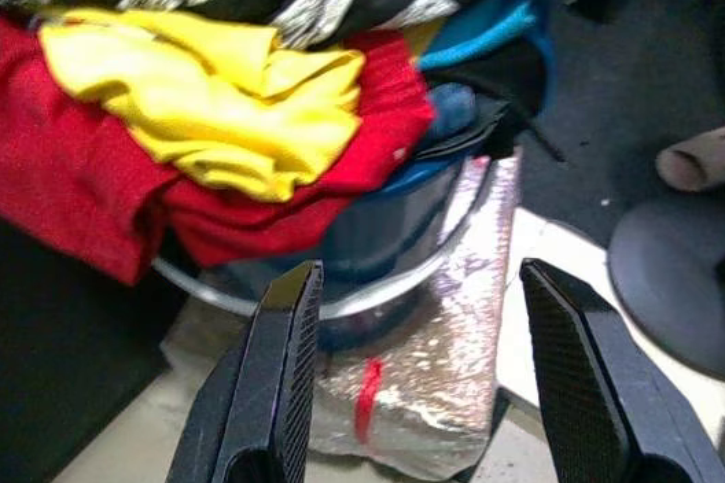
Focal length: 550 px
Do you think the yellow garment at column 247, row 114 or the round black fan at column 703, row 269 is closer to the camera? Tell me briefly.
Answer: The yellow garment.
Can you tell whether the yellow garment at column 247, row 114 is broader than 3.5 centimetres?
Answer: Yes.
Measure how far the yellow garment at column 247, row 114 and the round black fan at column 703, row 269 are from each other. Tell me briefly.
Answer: Around 82.9 centimetres, point to point.
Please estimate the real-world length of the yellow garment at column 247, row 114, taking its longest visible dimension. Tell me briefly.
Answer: close to 16.1 centimetres
